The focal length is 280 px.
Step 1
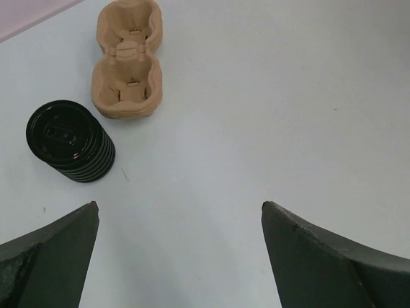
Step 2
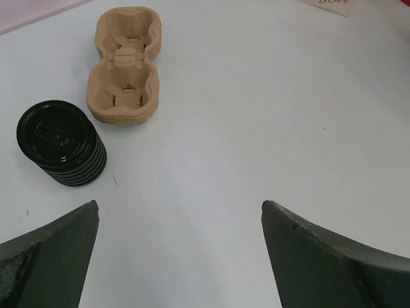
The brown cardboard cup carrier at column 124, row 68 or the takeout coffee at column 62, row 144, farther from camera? the brown cardboard cup carrier
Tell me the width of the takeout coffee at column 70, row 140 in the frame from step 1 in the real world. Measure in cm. 8.8cm
